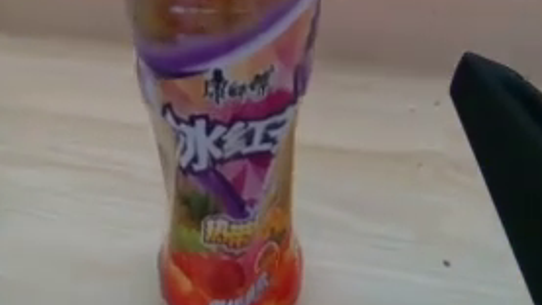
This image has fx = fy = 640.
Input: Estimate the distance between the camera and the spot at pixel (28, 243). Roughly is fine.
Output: 297 millimetres from the camera.
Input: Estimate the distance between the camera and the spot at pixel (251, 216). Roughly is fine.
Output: 229 millimetres from the camera.
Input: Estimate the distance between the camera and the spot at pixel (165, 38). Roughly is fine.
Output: 173 millimetres from the camera.
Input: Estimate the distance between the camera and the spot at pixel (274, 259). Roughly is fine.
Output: 253 millimetres from the camera.
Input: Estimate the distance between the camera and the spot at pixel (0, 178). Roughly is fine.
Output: 332 millimetres from the camera.
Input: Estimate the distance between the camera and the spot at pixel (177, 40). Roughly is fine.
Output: 172 millimetres from the camera.
